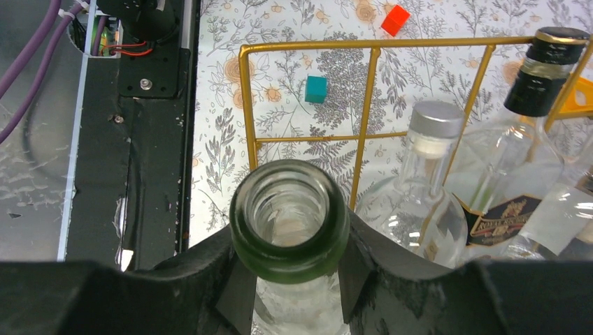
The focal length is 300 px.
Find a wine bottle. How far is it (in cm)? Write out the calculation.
Position in the image: (505, 171)
Edges: (488, 120), (560, 172)
Size in the image = √((560 − 488)² + (172 − 120)²) = 89 px
True size ≈ 6.7 cm
Distance from the camera = focal length × true size / size in the image = 300 × 6.7 / 89 = 22.6 cm
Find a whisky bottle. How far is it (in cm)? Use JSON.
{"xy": [408, 209], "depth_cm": 23.0}
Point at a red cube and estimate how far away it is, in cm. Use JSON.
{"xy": [398, 15], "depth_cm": 41.3}
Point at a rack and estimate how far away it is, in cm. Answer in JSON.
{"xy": [489, 42], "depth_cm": 20.4}
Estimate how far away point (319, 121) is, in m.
0.402
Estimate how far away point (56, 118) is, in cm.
36.2
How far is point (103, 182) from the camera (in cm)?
35.4
